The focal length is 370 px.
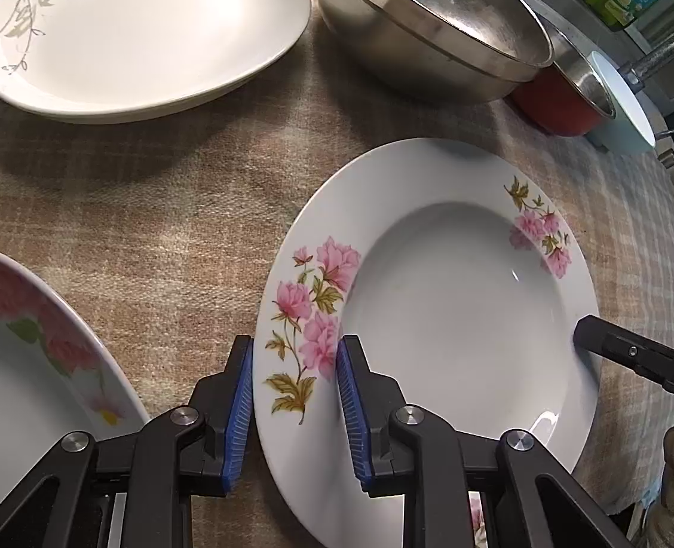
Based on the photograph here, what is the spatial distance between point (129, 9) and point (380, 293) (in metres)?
0.208

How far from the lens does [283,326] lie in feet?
0.382

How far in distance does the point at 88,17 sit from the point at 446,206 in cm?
22.2

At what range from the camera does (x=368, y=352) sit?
14.5 centimetres

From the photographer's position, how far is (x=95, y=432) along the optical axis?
9.4cm

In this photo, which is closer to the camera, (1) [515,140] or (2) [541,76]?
(2) [541,76]

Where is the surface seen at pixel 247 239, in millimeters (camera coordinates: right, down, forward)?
(-36, -14, 147)

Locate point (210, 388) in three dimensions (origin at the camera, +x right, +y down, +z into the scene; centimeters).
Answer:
(-3.2, 3.0, 8.8)

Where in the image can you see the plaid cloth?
[161, 213]

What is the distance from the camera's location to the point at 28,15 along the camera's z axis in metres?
0.110

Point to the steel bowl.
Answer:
(424, 3)

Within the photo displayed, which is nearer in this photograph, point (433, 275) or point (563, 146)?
point (433, 275)

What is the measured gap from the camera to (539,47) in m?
0.163

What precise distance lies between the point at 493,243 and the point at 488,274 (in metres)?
0.016

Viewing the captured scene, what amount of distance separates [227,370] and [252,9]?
0.629 feet

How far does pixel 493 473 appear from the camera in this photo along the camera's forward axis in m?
0.068

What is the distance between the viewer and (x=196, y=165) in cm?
14.2

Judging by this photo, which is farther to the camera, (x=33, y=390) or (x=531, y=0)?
(x=531, y=0)

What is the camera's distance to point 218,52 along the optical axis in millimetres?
158
